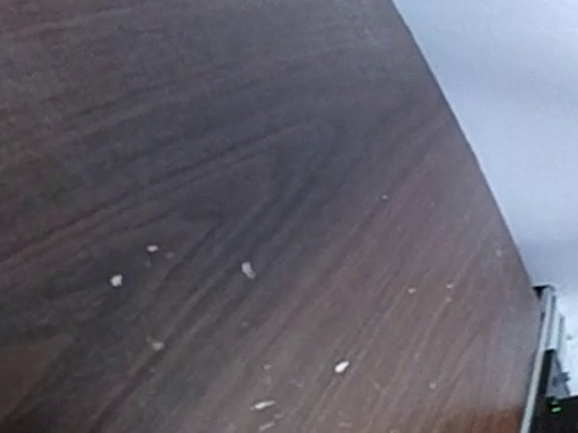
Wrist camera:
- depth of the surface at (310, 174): 12.3 inches.
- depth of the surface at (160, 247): 8.4 inches.
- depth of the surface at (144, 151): 8.8 inches.
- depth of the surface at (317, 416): 9.7 inches.
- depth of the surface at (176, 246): 8.6 inches.
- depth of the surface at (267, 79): 12.4 inches.
